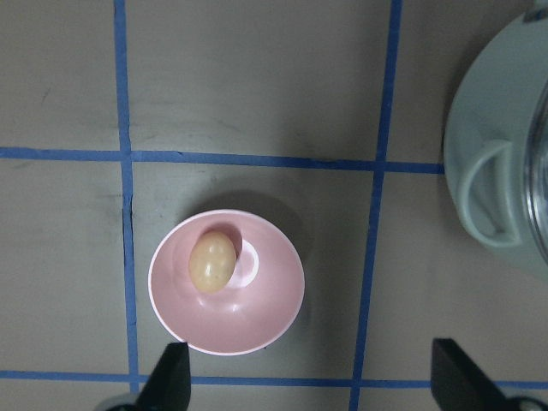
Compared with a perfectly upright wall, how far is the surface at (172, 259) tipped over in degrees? 29°
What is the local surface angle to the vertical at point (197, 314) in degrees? 26°
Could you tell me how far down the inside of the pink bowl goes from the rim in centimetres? 4.9 cm
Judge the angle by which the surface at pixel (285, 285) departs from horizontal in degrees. 55°
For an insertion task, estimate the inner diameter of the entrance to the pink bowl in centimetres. 12.7 cm
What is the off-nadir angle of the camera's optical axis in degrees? 13°
